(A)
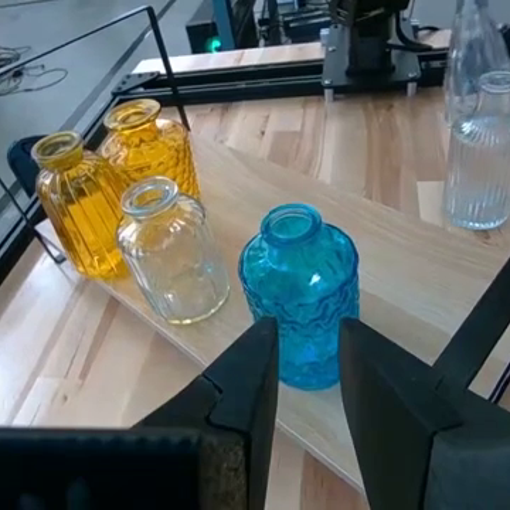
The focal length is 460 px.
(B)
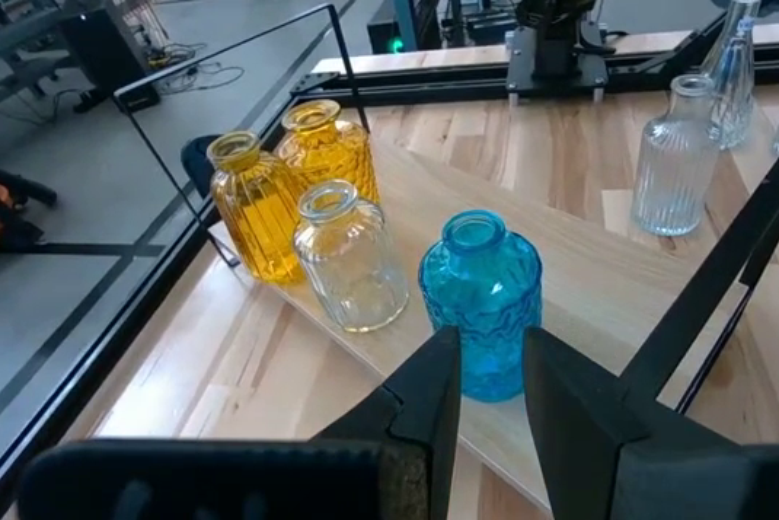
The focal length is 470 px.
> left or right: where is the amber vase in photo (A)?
left
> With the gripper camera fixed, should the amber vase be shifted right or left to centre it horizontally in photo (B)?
right
